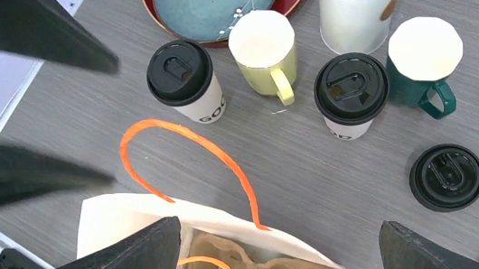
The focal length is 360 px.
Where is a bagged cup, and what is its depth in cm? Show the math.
Position in the image: (356, 9)
Edges: (320, 11), (392, 11)
Size in the image = 392 - 320 = 72 px
True size ≈ 9.6 cm
Depth = focal length · true size / size in the image = 360 · 9.6 / 72 = 48.0 cm
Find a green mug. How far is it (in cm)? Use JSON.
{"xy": [408, 91], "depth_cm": 44.7}
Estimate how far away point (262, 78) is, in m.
0.47
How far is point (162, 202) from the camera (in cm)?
27.2
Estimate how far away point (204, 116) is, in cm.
52.2
